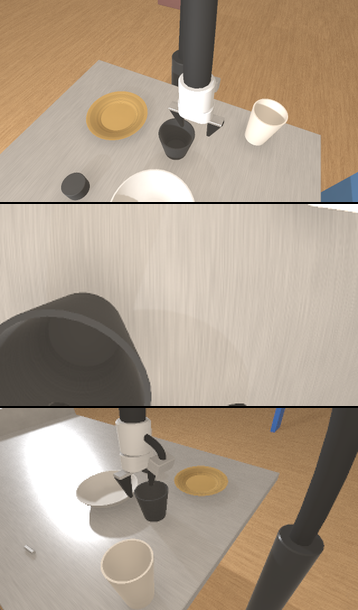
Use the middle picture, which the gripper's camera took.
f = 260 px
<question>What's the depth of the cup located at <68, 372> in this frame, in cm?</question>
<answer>16.7 cm</answer>
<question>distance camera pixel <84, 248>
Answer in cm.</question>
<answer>16.2 cm</answer>
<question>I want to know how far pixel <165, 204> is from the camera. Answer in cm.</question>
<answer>16.4 cm</answer>
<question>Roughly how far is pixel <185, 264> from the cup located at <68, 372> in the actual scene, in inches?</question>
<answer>4.4 in</answer>
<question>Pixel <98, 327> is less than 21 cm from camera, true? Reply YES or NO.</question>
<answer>YES</answer>
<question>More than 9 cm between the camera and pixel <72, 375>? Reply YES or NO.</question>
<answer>YES</answer>
